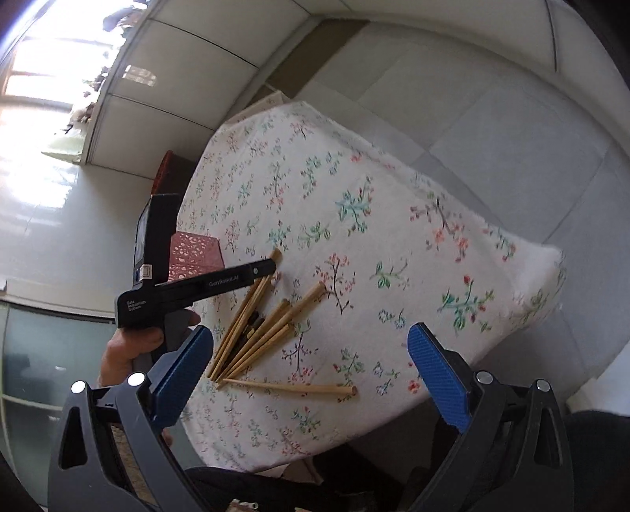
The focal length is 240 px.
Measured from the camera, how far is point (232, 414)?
0.324m

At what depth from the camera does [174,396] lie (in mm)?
69

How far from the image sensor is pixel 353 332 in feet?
0.682

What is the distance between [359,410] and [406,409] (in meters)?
0.044

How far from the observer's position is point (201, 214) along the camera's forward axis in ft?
1.615

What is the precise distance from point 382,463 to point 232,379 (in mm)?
424

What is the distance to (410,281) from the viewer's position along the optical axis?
18.0 centimetres

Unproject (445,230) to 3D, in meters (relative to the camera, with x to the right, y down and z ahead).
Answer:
(0.104, -0.023, 0.166)

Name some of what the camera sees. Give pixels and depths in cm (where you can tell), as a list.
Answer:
- window (47, 79)
- pink holder (193, 254): 36.3 cm

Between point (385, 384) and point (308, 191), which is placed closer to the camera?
point (385, 384)

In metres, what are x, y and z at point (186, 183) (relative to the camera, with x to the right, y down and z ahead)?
(-0.575, -0.357, 0.982)

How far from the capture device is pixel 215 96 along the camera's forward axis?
925 mm

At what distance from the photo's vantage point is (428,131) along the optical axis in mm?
431

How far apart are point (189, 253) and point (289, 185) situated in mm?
200

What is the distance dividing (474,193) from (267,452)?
1.800 ft

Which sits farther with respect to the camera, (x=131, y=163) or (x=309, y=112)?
(x=131, y=163)

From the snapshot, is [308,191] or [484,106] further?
[484,106]

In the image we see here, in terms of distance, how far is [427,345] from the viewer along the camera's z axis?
91 millimetres
